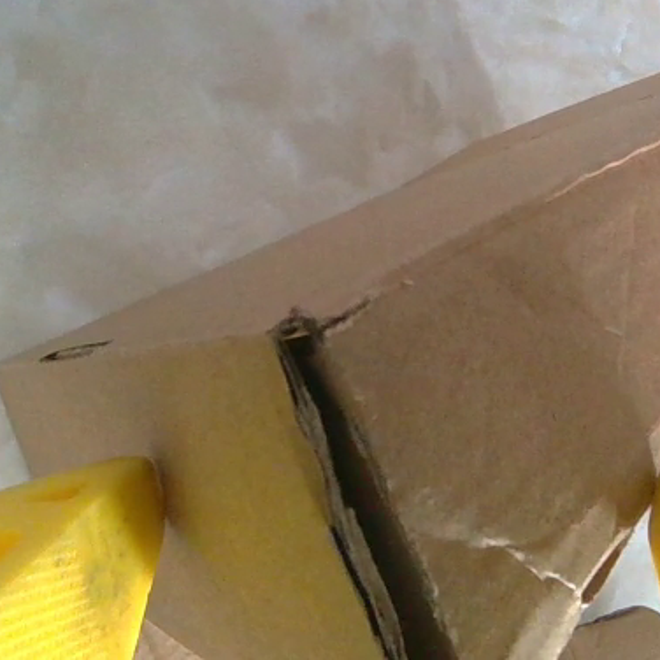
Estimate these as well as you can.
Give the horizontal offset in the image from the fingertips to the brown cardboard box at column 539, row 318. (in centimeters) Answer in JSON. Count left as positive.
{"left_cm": -1.5}

